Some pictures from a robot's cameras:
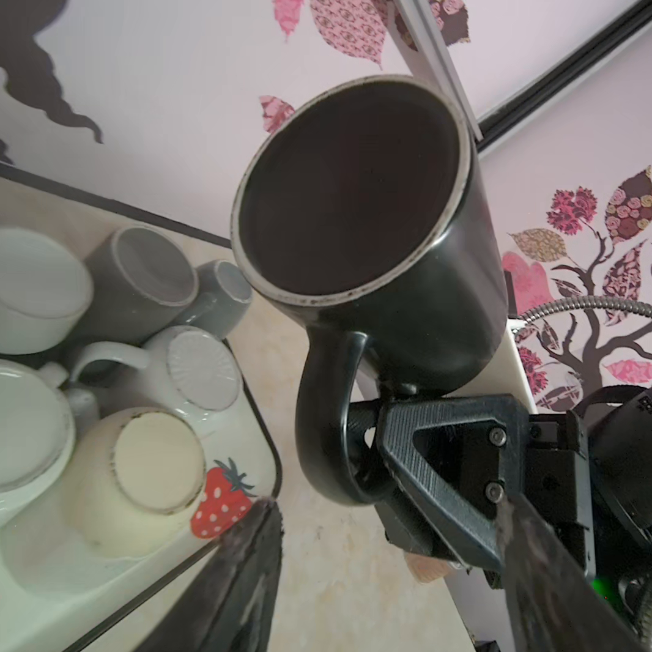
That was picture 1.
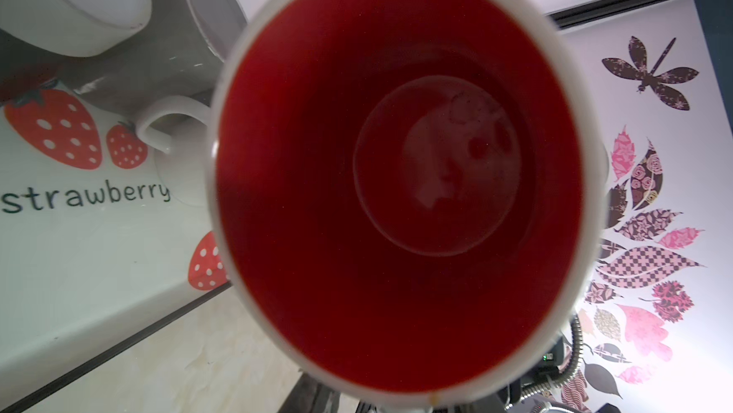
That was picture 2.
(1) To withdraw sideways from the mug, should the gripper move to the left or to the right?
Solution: right
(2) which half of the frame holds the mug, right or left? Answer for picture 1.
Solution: left
